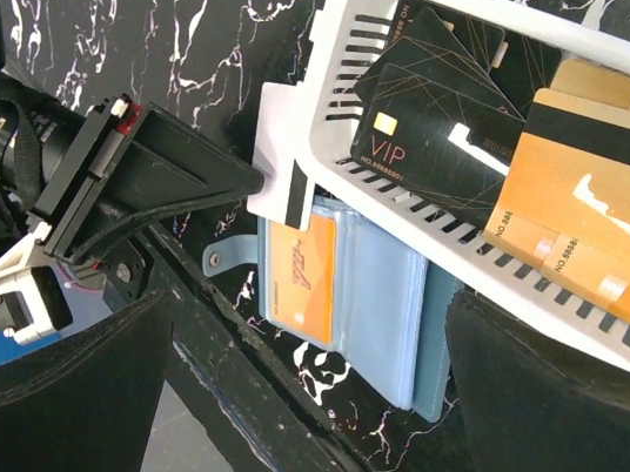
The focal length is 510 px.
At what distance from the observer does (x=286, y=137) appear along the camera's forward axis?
31.4 centimetres

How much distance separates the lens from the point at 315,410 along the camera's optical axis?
379 millimetres

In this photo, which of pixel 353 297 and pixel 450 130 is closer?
pixel 450 130

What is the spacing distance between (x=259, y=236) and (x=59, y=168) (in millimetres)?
131

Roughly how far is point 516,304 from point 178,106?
288 mm

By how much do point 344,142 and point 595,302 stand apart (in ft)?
0.472

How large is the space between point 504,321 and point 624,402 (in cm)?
4.4

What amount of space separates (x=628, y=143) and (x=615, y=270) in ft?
0.168

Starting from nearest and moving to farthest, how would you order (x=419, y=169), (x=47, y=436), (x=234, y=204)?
(x=47, y=436)
(x=419, y=169)
(x=234, y=204)

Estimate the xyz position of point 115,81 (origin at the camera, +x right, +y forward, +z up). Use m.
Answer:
(-0.171, 0.434, 0.132)

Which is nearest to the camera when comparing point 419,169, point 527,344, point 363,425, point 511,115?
point 527,344

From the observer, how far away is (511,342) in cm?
10.2

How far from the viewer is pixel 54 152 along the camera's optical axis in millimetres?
282

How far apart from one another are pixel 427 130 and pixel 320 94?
0.056m

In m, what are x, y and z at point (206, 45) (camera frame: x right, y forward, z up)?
(-0.075, 0.351, 0.132)

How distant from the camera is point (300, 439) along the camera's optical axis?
1.316ft

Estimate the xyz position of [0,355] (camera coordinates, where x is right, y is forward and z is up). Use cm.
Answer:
(-37.2, 59.9, -14.1)

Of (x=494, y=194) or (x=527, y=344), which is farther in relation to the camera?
(x=494, y=194)

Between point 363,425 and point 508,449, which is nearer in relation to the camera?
point 508,449

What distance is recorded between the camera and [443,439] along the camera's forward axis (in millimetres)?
307

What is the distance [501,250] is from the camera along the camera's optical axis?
0.235m

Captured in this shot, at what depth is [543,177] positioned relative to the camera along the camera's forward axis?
212mm

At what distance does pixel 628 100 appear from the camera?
7.33 inches
